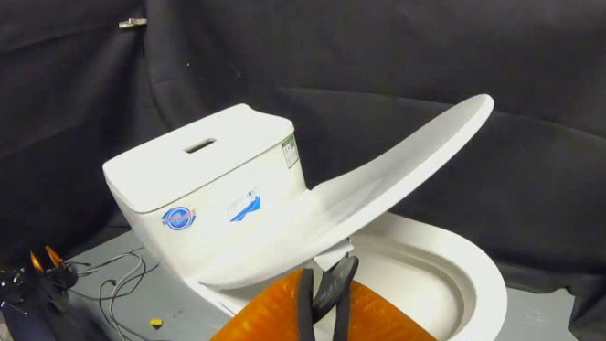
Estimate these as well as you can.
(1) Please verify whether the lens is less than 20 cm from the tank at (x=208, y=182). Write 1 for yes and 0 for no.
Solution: 0
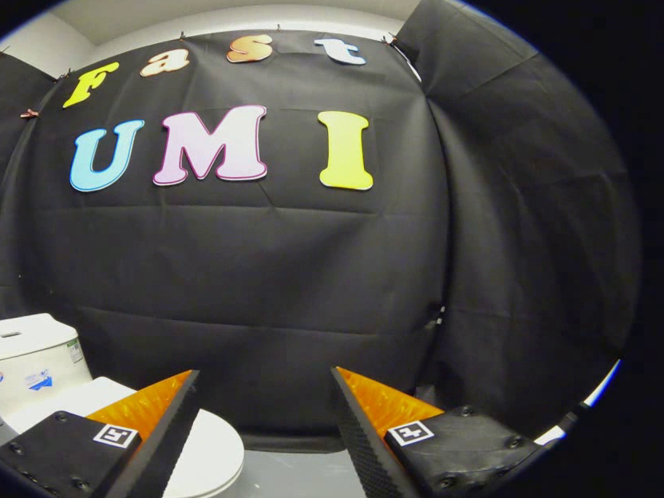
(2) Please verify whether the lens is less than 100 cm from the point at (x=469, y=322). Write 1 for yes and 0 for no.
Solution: 1
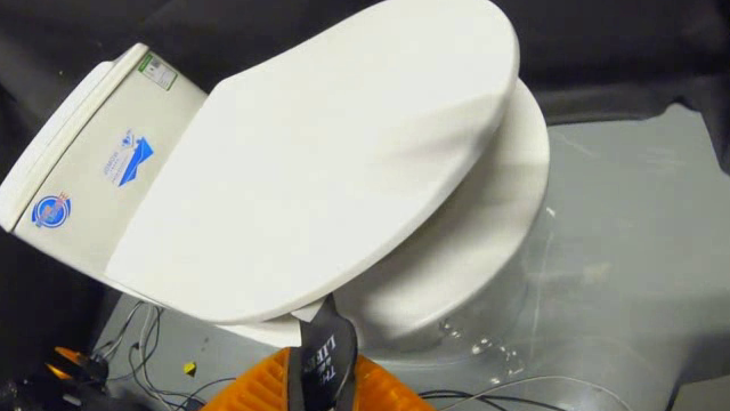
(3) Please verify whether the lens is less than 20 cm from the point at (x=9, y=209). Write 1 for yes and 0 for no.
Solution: 0
